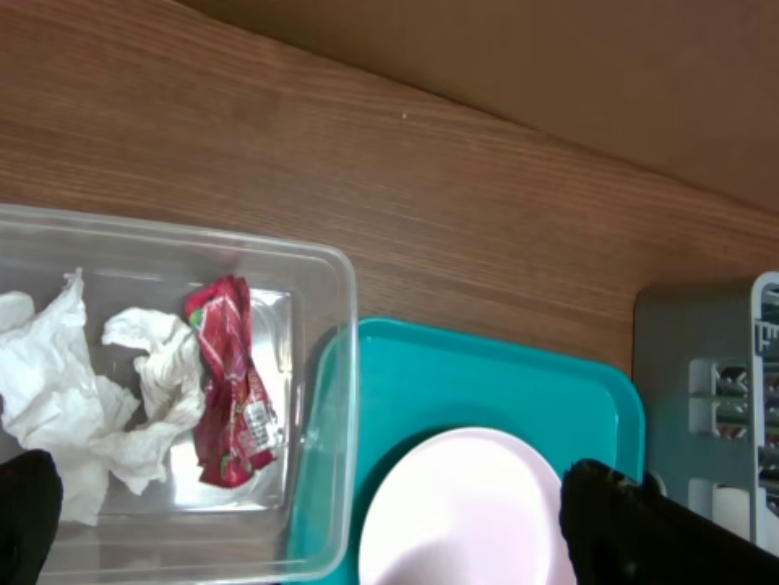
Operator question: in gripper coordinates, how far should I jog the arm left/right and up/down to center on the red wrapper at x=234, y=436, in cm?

5.2 left, 16.1 down

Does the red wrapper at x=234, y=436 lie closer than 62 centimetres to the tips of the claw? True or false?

True

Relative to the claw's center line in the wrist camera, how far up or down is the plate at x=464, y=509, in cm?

26.4 down

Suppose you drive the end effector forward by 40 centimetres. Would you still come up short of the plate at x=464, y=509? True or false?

False

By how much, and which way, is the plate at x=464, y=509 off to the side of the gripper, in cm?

11.9 right

